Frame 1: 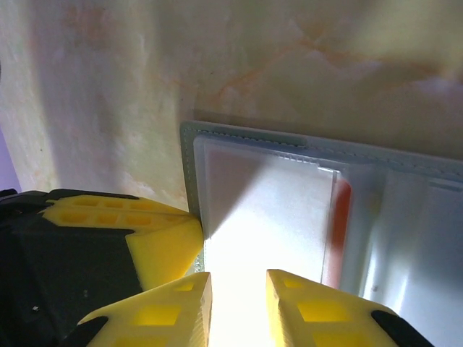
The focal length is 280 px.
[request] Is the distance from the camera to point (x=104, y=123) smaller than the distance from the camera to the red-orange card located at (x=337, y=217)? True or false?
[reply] False
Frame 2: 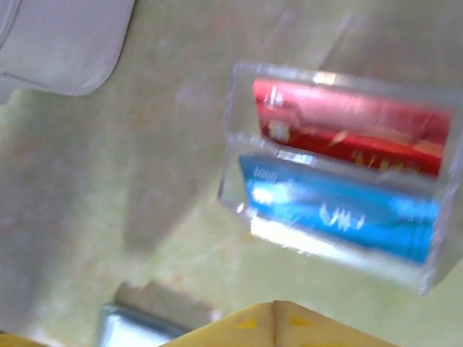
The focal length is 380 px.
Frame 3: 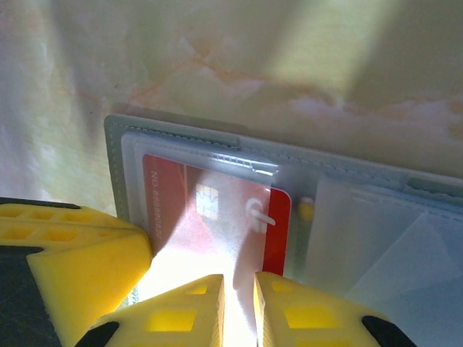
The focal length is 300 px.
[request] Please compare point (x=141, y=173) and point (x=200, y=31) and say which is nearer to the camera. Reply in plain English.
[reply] Of point (x=141, y=173) and point (x=200, y=31), the camera is closer to point (x=200, y=31).
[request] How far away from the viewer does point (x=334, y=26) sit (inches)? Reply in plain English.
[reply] The image puts point (x=334, y=26) at a depth of 2.6 inches.
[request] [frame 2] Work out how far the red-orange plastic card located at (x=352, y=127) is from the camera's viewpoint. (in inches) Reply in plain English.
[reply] Looking through the camera, the red-orange plastic card located at (x=352, y=127) is about 6.2 inches away.
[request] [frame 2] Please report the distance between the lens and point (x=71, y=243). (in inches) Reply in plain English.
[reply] Judging by eye, point (x=71, y=243) is 12.4 inches from the camera.
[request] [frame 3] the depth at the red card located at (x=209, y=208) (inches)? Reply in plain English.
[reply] The camera is separated from the red card located at (x=209, y=208) by 3.8 inches.
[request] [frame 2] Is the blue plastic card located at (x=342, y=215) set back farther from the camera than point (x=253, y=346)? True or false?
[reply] True
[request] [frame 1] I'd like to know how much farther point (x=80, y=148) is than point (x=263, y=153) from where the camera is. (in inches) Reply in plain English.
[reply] With point (x=263, y=153) set to zero depth, point (x=80, y=148) sits at 5.1 inches.
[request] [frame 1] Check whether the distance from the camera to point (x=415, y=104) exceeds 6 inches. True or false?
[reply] False
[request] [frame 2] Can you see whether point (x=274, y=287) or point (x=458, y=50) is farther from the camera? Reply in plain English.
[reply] For point (x=274, y=287) versus point (x=458, y=50), the deeper object is point (x=274, y=287).
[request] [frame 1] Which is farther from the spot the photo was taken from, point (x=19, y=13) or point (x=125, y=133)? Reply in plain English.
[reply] For point (x=19, y=13) versus point (x=125, y=133), the deeper object is point (x=19, y=13).
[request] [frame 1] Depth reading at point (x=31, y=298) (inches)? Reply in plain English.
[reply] Seen from the camera, point (x=31, y=298) lies at a depth of 3.8 inches.
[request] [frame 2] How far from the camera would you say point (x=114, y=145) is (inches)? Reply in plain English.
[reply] The image puts point (x=114, y=145) at a depth of 11.9 inches.
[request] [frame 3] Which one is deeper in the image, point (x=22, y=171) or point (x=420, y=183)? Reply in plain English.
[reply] Comparing how far point (x=420, y=183) and point (x=22, y=171) are from the camera, the farther is point (x=22, y=171).
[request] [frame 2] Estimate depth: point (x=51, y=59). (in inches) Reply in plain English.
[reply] The z-distance from the camera to point (x=51, y=59) is 10.7 inches.
